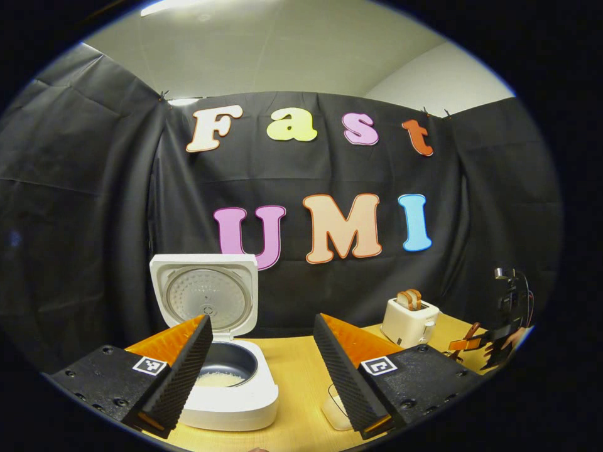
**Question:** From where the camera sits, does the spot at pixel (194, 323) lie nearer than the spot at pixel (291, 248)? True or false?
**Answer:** true

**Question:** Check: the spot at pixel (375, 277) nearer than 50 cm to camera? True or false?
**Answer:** false

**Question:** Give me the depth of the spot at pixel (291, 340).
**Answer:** 68 cm

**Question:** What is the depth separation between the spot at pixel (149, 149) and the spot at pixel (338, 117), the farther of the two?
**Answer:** 24 cm

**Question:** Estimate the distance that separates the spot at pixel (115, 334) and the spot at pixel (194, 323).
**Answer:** 76 cm

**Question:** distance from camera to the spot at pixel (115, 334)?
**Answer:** 39 cm

